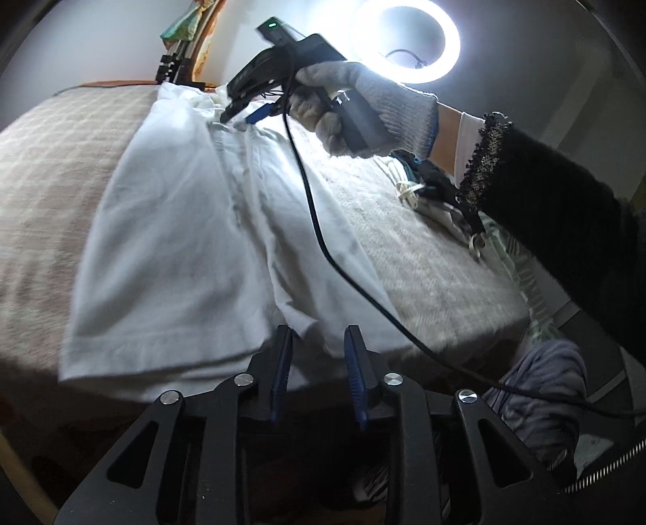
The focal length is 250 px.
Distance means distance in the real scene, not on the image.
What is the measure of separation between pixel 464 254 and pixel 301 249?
36.9cm

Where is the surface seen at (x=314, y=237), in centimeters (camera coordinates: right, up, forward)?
(-0.3, 2.7, 20.9)

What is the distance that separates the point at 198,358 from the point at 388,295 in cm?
15.8

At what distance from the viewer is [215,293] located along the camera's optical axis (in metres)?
0.130

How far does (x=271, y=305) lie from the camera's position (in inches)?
5.61

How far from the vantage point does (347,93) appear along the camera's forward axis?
0.182m

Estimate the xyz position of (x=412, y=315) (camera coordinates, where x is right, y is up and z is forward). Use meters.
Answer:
(0.084, -0.041, 0.209)

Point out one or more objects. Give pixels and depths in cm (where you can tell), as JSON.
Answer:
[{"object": "white shirt", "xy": [181, 226], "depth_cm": 14.8}, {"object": "beige checked cover", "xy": [40, 181]}, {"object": "ring light", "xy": [403, 40]}, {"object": "black cable", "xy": [315, 218]}]

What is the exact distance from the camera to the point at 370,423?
2.54 inches

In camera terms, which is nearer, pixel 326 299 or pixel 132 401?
pixel 132 401

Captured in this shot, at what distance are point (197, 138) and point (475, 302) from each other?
16.55 inches

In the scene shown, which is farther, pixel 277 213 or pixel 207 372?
pixel 277 213

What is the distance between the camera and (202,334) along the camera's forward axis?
111mm

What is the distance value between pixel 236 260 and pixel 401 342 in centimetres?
13.1

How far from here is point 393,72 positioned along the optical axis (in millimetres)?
450

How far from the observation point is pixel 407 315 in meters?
0.205

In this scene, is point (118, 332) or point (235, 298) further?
point (235, 298)

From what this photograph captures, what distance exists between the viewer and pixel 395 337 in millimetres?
174
